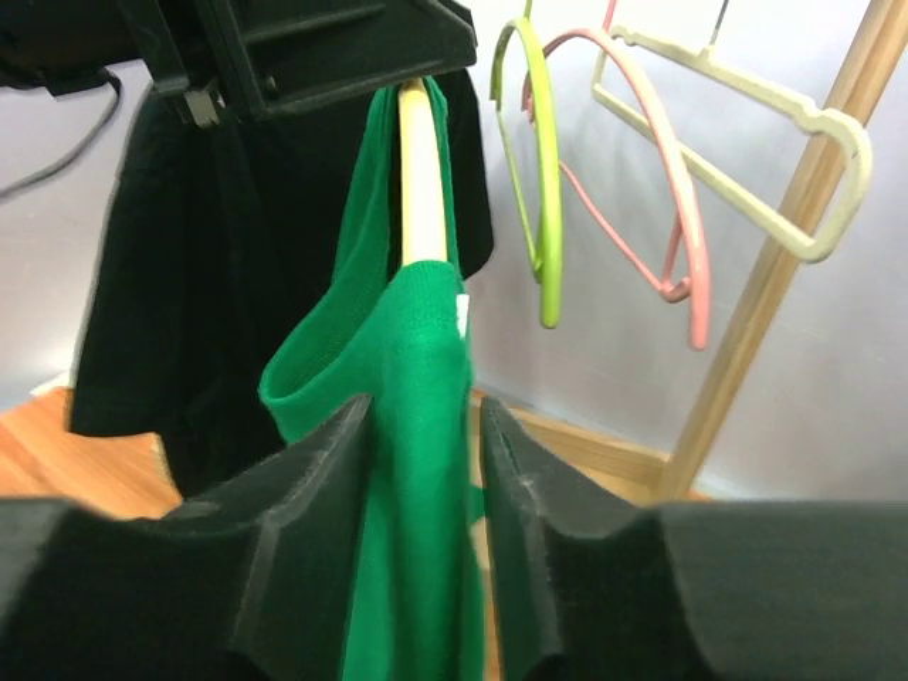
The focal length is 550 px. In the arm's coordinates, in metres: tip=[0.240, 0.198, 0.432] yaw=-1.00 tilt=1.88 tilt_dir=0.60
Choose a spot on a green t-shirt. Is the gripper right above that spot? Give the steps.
Green t-shirt: at (386, 339)
Where the gripper would land: (426, 409)
Error right in the picture ≈ -0.011 m
Error up in the picture ≈ 0.002 m
Picture right, in the arm's axes = (cos(yaw), sin(yaw)) = (cos(-1.00), sin(-1.00)) = (0.540, -0.841)
Picture up, in the arm's axes = (-sin(yaw), cos(yaw)) = (0.841, 0.540)
Move = error right × picture right + error up × picture up = -0.011 × (0.540, -0.841) + 0.002 × (0.841, 0.540) = (-0.004, 0.010) m
Target = tip + move = (0.240, 0.198) + (-0.004, 0.010) = (0.236, 0.208) m
Distance to move = √((-0.004)² + 0.010²) = 0.011 m
Lined up (within 0.02 m)? 0.011 < 0.02, so yes
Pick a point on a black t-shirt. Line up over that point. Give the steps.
Black t-shirt: at (224, 213)
Where the gripper would land: (426, 409)
Error right in the picture ≈ -0.137 m
Error up in the picture ≈ 0.236 m
Picture right, in the arm's axes = (cos(yaw), sin(yaw)) = (cos(-1.00), sin(-1.00)) = (0.540, -0.841)
Picture up, in the arm's axes = (-sin(yaw), cos(yaw)) = (0.841, 0.540)
Move = error right × picture right + error up × picture up = -0.137 × (0.540, -0.841) + 0.236 × (0.841, 0.540) = (0.124, 0.243) m
Target = tip + move = (0.240, 0.198) + (0.124, 0.243) = (0.364, 0.441) m
Distance to move = √(0.124² + 0.243²) = 0.273 m
Lined up to begin with (within 0.02 m)? 0.273 ≥ 0.02, so no
